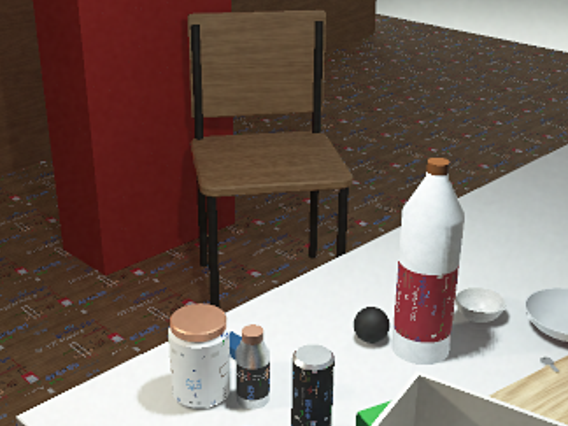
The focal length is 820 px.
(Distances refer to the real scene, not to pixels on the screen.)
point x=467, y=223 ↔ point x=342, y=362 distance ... 21.9 inches
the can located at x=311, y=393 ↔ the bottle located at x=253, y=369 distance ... 4.6 inches
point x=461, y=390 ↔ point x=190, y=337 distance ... 14.5 inches
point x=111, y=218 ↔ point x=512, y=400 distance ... 70.0 inches
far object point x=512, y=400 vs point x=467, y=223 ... Point x=467, y=223
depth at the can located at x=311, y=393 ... 40.2 inches
